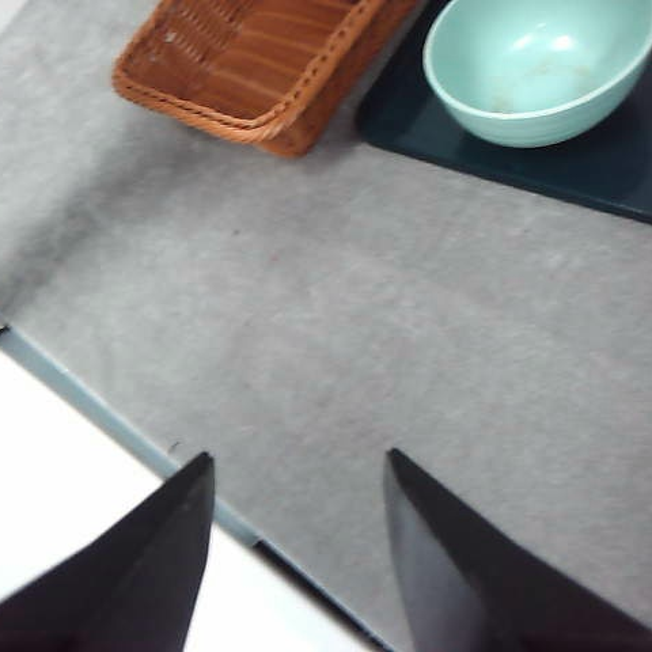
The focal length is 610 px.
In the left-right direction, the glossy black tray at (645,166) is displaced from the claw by 7.5 inches to the right.
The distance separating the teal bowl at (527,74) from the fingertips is 14.0 inches.
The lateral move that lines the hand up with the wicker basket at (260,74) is 1.1 inches to the left.
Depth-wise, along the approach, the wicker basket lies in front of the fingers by 16.8 inches.
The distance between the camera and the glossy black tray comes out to 13.2 inches.
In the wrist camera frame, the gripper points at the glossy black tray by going up.
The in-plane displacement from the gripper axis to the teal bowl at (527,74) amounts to 5.7 inches to the right and 3.1 inches up.
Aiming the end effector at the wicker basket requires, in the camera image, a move up.
